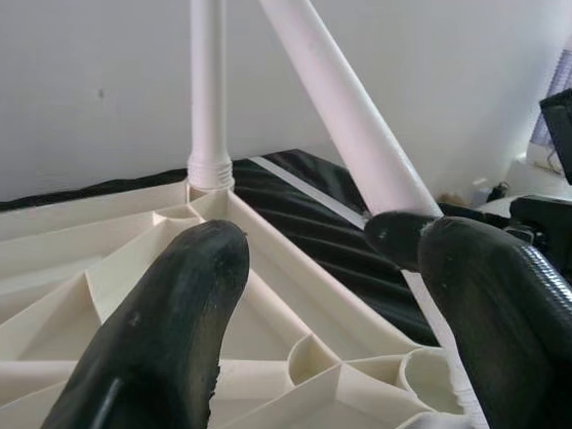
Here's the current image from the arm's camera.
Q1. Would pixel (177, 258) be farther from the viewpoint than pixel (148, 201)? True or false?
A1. False.

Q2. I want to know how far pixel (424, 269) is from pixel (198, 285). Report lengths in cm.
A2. 5 cm.

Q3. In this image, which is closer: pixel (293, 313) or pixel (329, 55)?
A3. Pixel (329, 55).

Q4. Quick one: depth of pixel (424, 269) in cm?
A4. 10 cm.

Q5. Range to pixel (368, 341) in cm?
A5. 26 cm.

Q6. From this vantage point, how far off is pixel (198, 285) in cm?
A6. 7 cm.

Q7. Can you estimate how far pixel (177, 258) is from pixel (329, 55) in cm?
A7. 16 cm.

